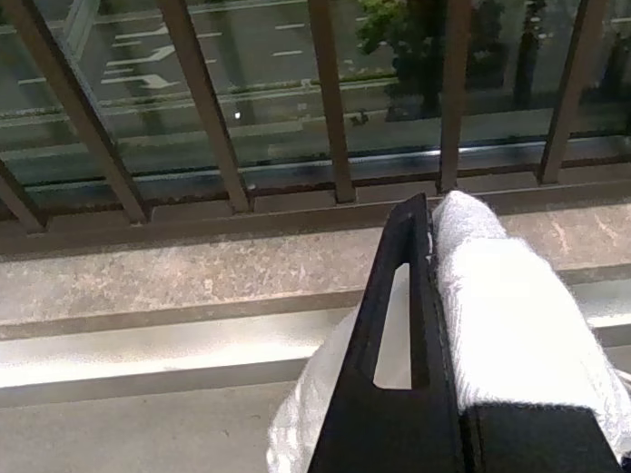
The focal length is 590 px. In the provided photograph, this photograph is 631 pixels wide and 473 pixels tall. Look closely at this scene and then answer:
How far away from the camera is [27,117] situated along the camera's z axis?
0.656m

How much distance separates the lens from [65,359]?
2.975 feet

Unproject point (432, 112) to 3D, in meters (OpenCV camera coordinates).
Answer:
(0.135, -0.144, 0.667)

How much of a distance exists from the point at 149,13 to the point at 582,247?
55.6cm

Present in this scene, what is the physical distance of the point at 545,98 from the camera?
65.5cm

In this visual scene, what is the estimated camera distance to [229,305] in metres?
0.740

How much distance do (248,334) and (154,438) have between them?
0.252 m

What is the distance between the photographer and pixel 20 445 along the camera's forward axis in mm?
962

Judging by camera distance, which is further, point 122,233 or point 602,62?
point 122,233

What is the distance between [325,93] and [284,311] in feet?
0.949

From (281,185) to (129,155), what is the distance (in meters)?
0.180

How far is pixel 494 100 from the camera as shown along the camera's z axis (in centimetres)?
65.4

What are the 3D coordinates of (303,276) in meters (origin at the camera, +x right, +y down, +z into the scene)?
(-0.013, 0.049, 0.743)

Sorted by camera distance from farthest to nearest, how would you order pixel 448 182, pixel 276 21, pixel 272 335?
pixel 272 335
pixel 448 182
pixel 276 21

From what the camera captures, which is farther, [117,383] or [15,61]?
[117,383]

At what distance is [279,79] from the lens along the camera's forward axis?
2.028 feet

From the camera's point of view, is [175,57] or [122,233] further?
[122,233]

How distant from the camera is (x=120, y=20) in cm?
55.6

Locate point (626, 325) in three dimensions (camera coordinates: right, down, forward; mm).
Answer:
(476, 136, 853)

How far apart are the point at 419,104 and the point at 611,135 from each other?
280 millimetres

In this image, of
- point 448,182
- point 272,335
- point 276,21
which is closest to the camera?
point 276,21

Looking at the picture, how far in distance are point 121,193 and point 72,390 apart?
40.8cm

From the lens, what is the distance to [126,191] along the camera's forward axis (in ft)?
2.319
